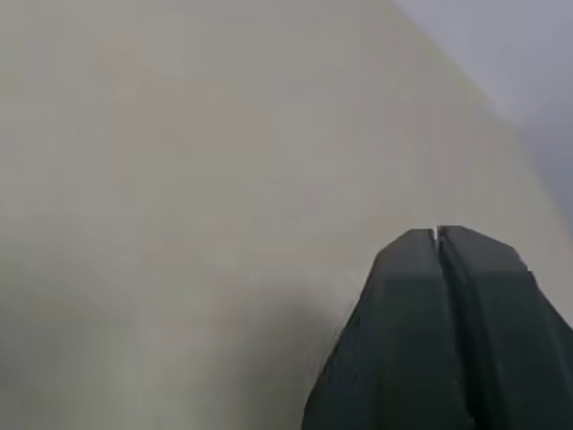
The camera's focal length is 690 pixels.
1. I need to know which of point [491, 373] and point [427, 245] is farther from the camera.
point [427, 245]
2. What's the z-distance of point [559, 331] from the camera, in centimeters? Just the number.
6.8
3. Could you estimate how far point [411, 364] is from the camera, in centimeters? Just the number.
6.5
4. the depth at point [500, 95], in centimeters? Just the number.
84.0
